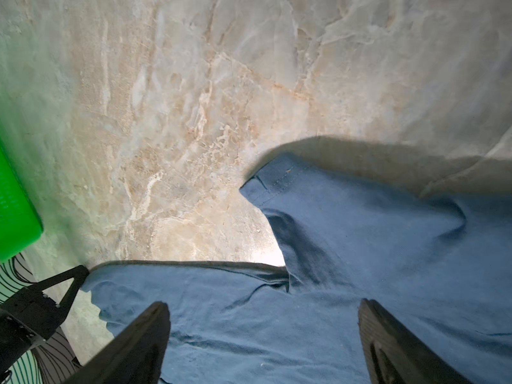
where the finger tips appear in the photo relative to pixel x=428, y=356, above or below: above
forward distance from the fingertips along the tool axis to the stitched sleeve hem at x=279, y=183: 7.5 cm
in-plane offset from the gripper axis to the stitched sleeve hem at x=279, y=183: right: 1.3 cm and up: 2.4 cm
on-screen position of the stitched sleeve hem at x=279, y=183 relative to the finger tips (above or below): above
